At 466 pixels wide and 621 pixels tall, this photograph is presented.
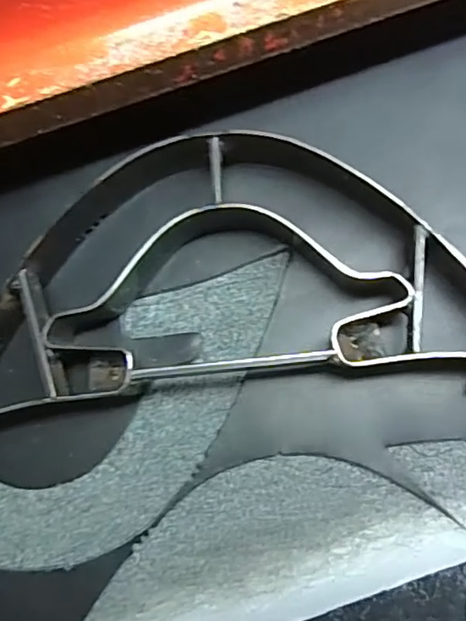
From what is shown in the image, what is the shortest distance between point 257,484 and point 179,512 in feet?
0.130

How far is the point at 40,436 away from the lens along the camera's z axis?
299 mm

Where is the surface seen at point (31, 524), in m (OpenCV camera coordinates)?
(-0.096, 0.105, 0.293)

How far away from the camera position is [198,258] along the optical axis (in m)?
0.305

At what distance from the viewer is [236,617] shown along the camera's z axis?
271 millimetres

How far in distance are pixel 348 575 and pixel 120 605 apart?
4.28 inches

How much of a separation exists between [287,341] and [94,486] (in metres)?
0.118

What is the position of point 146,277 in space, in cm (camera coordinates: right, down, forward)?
(-4.2, -1.6, 30.7)

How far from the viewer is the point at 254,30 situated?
0.254 m

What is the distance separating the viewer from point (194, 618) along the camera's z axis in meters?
0.275

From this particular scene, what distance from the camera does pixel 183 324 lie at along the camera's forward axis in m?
0.302

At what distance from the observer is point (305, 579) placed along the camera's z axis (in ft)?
0.888

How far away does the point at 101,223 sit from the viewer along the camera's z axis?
313 mm

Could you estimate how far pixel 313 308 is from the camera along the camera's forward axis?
29.5cm

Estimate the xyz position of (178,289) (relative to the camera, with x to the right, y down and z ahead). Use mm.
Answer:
(-26, -10, 305)

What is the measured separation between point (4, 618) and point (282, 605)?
0.130 meters

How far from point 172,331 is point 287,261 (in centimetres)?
6.9
